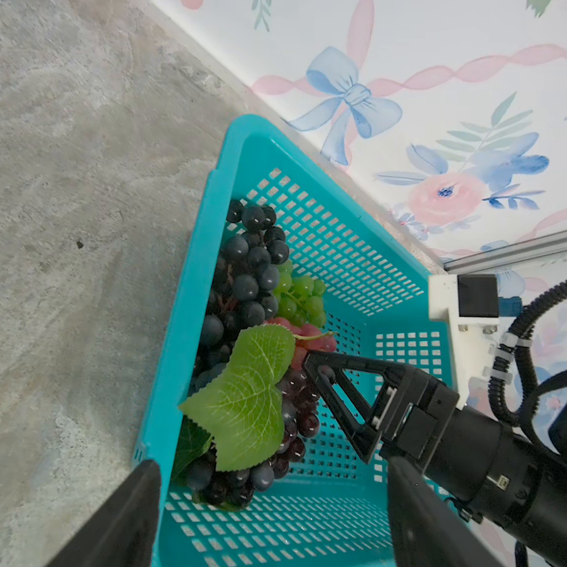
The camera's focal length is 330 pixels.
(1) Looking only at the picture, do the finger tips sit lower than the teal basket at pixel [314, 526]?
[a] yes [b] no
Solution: b
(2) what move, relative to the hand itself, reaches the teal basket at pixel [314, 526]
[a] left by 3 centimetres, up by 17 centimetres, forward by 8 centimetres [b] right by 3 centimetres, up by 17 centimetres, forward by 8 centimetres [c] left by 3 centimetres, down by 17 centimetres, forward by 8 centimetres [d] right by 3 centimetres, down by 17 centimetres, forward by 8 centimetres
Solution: d
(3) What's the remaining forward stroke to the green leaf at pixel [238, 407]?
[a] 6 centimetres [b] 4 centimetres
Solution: a
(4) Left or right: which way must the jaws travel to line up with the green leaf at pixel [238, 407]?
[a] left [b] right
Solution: a
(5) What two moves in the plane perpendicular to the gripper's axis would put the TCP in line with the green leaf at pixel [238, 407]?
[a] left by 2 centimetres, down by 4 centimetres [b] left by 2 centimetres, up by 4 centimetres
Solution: a
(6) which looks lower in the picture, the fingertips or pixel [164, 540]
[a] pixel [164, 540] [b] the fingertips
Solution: a
